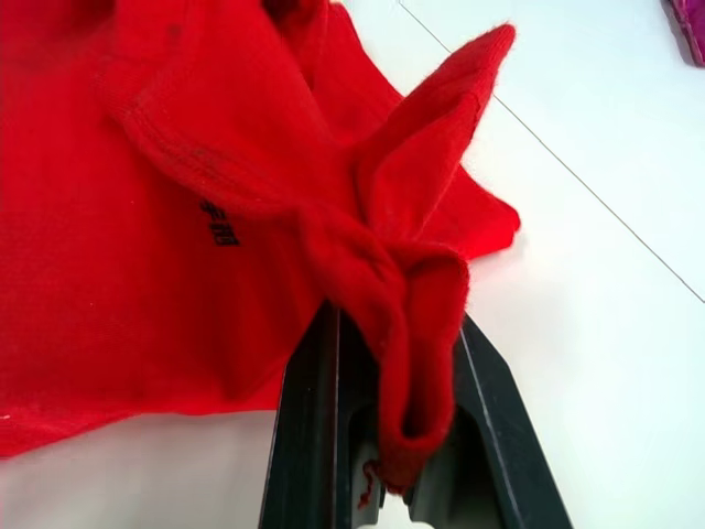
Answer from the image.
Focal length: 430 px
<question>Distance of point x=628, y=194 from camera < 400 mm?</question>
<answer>yes</answer>
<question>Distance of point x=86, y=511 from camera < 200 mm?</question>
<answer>yes</answer>
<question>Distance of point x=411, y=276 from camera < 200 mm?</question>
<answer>yes</answer>
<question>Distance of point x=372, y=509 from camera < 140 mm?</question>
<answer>yes</answer>
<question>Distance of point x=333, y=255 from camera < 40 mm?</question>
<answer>no</answer>
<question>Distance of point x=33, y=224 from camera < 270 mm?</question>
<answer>yes</answer>
